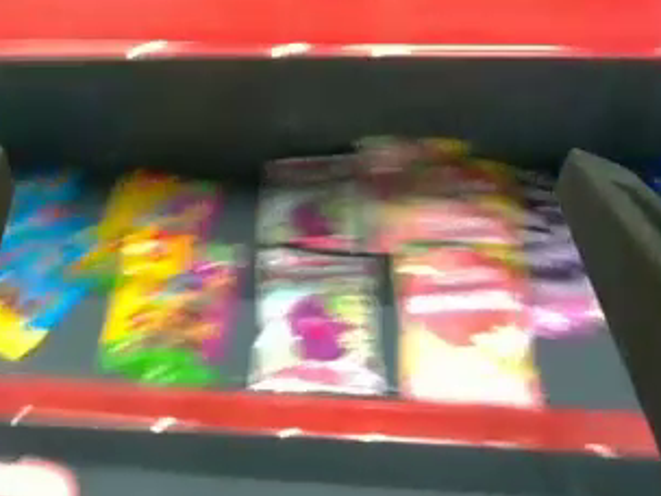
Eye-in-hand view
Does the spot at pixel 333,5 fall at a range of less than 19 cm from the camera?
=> no
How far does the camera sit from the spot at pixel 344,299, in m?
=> about 0.713 m
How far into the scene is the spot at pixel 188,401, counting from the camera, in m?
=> about 0.669 m
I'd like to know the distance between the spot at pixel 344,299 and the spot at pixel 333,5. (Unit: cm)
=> about 39.9 cm
